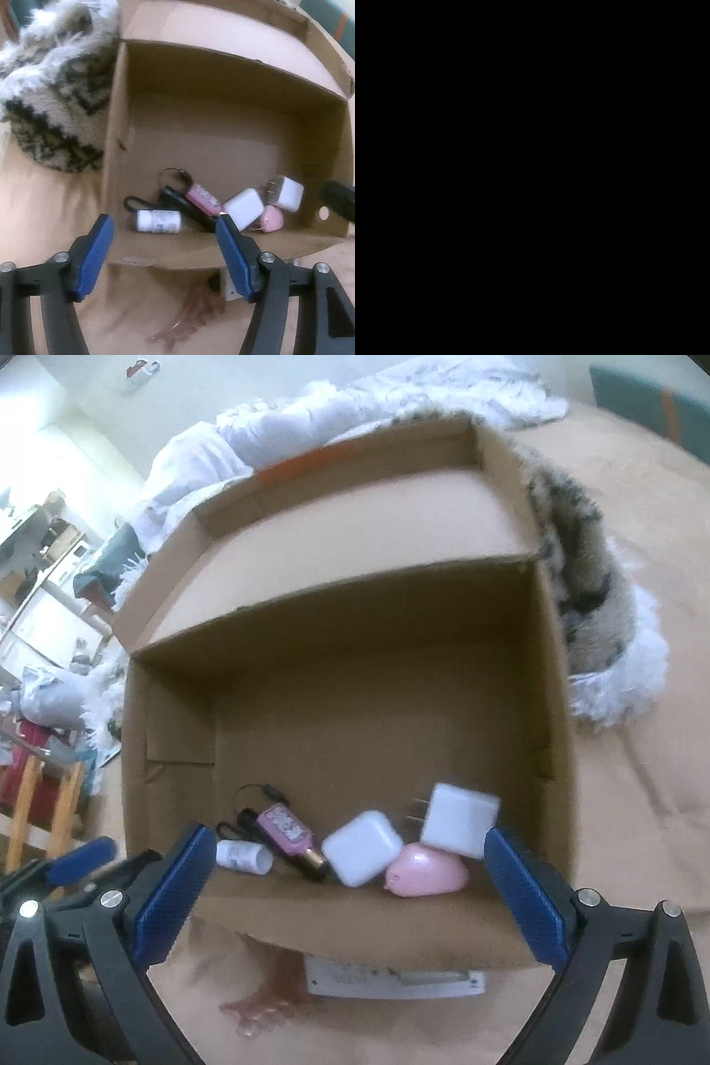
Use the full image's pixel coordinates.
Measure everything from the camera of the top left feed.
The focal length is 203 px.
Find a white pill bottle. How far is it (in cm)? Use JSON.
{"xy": [158, 221], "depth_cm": 21.5}
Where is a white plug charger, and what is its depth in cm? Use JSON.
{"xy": [287, 193], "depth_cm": 23.3}
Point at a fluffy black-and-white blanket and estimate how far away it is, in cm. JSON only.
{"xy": [58, 105], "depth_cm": 20.3}
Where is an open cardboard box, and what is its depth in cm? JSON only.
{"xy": [114, 138], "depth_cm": 15.5}
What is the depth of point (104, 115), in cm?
21.4
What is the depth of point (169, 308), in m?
0.19
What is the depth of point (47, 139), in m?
0.23
